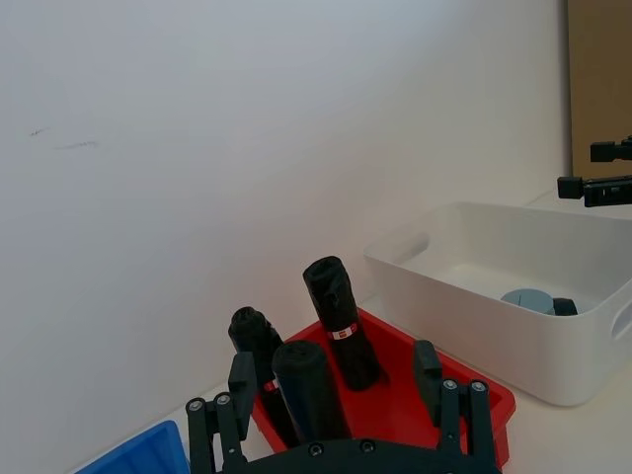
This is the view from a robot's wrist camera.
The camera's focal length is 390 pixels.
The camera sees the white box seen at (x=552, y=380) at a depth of 35 centimetres.
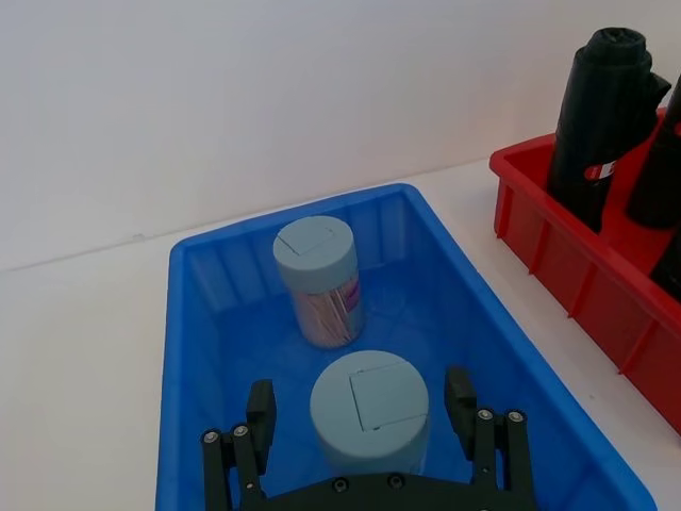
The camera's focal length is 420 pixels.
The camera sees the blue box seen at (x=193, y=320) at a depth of 25 centimetres.
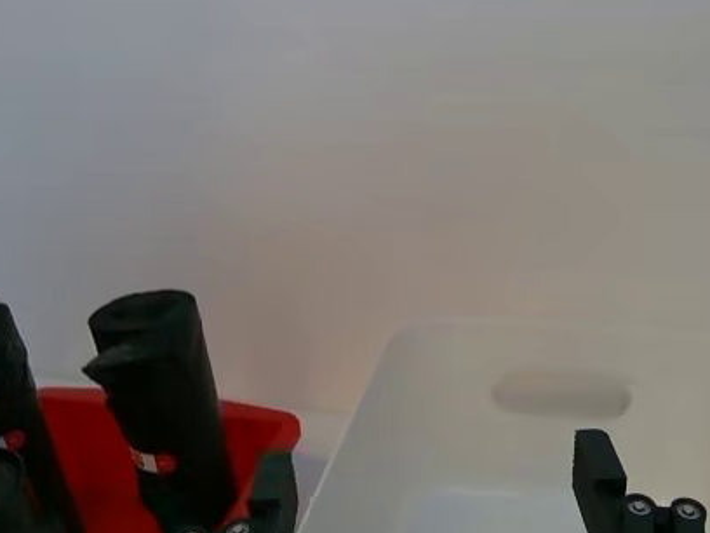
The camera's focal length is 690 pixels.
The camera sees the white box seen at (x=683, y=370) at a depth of 36 centimetres.
